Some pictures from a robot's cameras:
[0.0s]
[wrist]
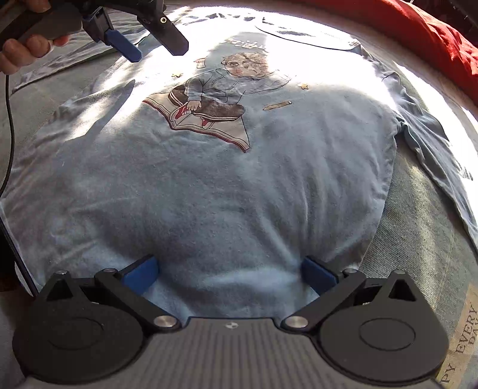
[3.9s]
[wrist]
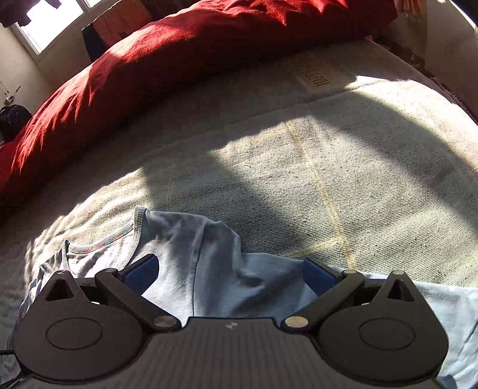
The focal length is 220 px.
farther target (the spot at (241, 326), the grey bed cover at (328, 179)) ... The grey bed cover at (328, 179).
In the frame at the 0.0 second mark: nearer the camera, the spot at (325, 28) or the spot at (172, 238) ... The spot at (172, 238).
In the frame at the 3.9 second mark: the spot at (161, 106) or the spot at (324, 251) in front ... The spot at (324, 251).
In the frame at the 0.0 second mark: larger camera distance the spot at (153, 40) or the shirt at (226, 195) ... The spot at (153, 40).
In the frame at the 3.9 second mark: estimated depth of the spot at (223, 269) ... 184 mm.
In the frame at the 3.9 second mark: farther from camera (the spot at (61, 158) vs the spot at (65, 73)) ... The spot at (65, 73).
